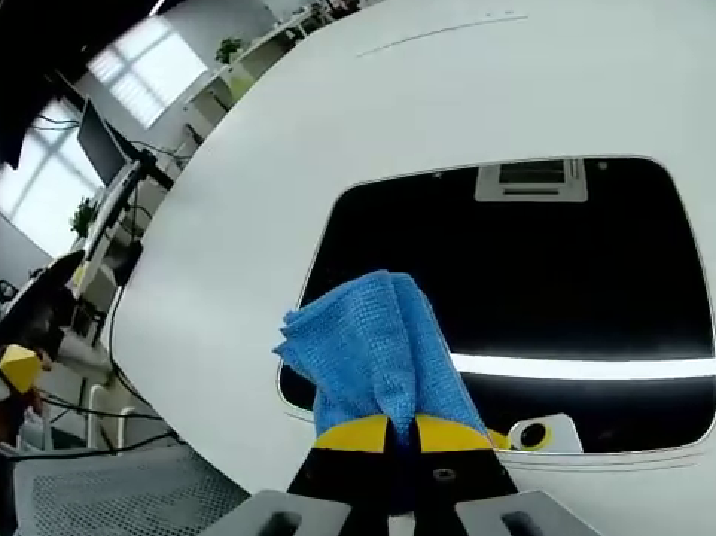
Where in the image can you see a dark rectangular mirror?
(533, 271)

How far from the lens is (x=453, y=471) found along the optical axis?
70 mm

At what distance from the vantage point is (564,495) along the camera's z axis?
0.262ft

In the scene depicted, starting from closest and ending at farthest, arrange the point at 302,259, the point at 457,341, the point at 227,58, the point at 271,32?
the point at 457,341, the point at 302,259, the point at 271,32, the point at 227,58

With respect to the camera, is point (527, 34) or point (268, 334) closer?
point (268, 334)

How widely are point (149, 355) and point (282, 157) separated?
0.918 ft

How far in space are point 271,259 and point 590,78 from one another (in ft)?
1.056

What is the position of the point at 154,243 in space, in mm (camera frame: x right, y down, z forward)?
(-378, -47, 487)

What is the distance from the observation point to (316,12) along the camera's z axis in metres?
2.949

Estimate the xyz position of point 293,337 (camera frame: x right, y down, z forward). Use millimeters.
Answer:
(-28, 30, 131)

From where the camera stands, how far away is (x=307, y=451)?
0.147 meters

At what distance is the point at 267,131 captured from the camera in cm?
43.3

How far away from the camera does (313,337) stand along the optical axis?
128 mm

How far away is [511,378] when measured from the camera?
11.5 cm

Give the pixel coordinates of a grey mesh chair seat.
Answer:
[116,526]

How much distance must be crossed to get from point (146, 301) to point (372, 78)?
0.434 meters

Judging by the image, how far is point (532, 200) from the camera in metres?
0.152

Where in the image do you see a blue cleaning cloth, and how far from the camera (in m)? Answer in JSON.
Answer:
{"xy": [381, 346], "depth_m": 0.113}

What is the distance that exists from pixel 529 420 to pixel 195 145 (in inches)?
216.25

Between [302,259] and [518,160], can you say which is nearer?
[518,160]
